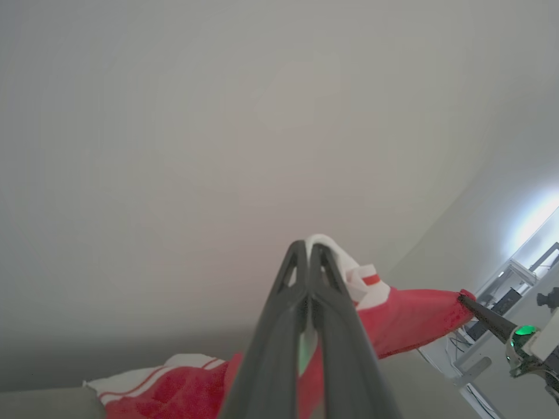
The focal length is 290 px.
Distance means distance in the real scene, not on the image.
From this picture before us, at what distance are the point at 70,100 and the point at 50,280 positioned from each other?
0.19m

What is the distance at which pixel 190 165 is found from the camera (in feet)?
1.02

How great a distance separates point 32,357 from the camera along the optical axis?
370 mm

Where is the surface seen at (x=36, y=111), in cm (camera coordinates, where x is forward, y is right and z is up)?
(24.7, -19.8, 8.0)

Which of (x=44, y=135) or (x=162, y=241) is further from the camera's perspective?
(x=162, y=241)

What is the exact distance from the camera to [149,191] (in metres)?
0.31

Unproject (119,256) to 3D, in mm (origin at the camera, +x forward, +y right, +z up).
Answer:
(339, -176, -52)

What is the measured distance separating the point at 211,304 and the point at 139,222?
6.78 inches

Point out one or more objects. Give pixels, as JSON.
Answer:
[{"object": "garment", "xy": [407, 318]}]

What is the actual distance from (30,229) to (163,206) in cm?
11.8

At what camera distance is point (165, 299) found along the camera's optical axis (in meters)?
0.40

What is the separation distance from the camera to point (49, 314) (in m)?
0.35

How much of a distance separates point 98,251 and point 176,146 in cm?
14.2

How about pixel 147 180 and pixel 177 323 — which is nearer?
pixel 147 180

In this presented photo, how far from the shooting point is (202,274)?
396mm

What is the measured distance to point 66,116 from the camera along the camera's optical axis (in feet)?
0.83

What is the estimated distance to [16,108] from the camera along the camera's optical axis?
9.50 inches

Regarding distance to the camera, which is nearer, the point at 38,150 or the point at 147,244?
the point at 38,150
